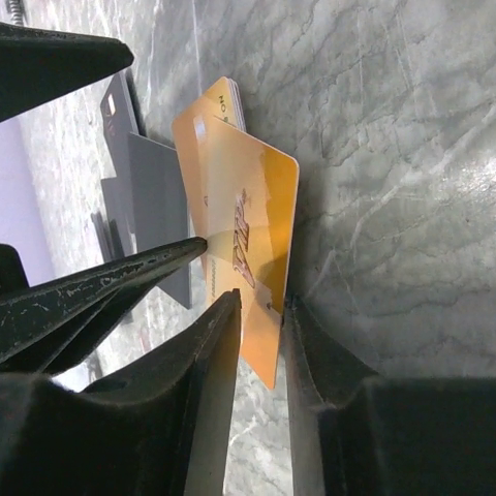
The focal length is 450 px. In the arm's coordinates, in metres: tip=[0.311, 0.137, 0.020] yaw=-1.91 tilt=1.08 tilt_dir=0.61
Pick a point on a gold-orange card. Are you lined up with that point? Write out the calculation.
Gold-orange card: pixel (250, 173)
Where the gripper would land if lowered straight down: (267, 300)
Error right in the picture ≈ -0.009 m
Error up in the picture ≈ 0.041 m
Picture right, in the arm's axes = (cos(yaw), sin(yaw)) = (cos(-1.91), sin(-1.91)) = (-0.333, -0.943)
Picture up, in the arm's axes = (-sin(yaw), cos(yaw)) = (0.943, -0.333)
Move = error right × picture right + error up × picture up = -0.009 × (-0.333, -0.943) + 0.041 × (0.943, -0.333) = (0.042, -0.005) m
Target = tip + move = (0.311, 0.137) + (0.042, -0.005) = (0.353, 0.132) m
Distance to move = √(0.042² + (-0.005)²) = 0.042 m
Lined up (within 0.02 m)? 0.042 ≥ 0.02, so no
